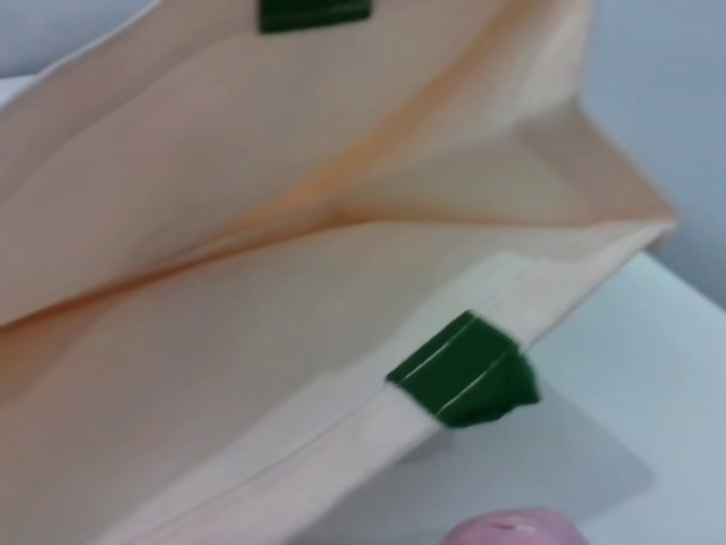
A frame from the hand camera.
Give the depth of the point at [690, 157] relative to the camera.
Options: 419 mm | 131 mm | 73 mm | 234 mm
419 mm
Guess how far the point at [503, 438] is from the lens.
Options: 138 mm | 293 mm | 65 mm | 31 mm
293 mm
For this image, determine the depth of the point at [442, 384].
Options: 110 mm | 216 mm | 427 mm
216 mm
